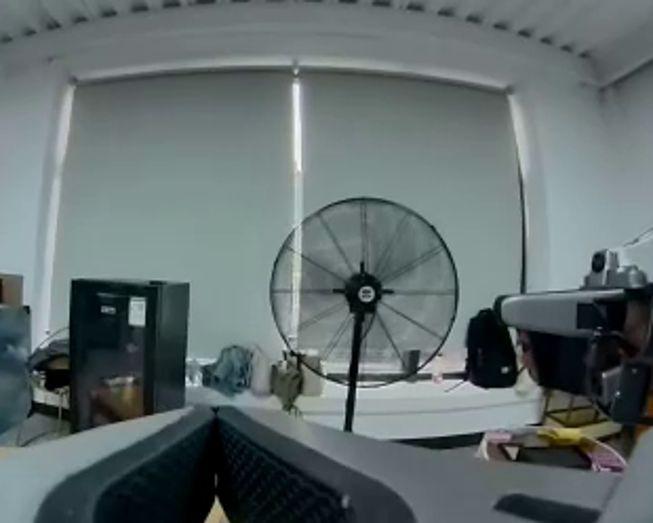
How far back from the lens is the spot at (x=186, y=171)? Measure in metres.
About 1.962m.
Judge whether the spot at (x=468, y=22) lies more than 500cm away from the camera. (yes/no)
No.
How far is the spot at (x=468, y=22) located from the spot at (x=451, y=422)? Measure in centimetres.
About 281.3cm.
